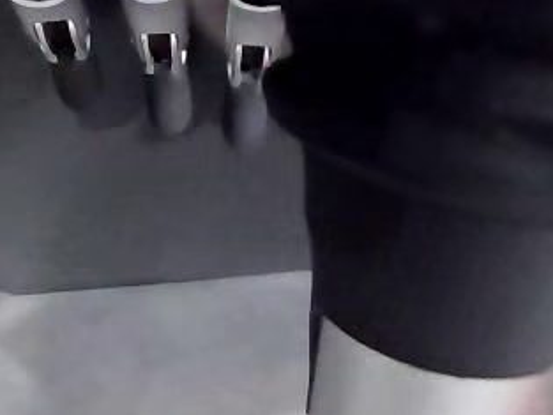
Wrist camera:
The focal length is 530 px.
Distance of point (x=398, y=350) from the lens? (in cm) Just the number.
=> 7.3
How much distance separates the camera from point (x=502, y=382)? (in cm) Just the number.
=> 7.3
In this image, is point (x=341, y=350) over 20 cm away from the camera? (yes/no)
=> No
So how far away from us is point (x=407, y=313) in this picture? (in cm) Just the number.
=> 6.9
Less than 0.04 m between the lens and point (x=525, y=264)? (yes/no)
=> No
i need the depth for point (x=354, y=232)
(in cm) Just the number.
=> 6.8
